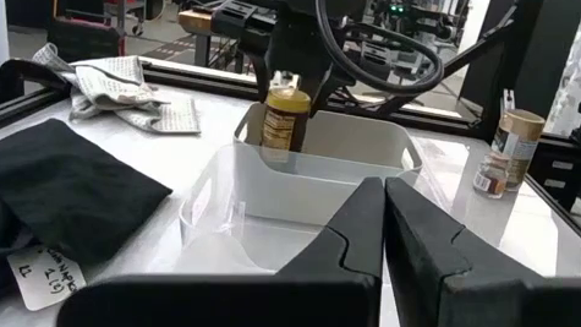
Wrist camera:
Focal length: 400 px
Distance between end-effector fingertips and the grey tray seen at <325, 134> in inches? 16.1in.
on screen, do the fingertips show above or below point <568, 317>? Above.
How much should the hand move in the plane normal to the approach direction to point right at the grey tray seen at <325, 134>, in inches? Left: 1.7in and down: 5.0in.
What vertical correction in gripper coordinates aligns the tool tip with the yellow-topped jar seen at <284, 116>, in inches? Down: 3.0in.
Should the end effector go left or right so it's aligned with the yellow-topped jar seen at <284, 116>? Left.
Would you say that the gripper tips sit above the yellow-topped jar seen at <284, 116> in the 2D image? No.
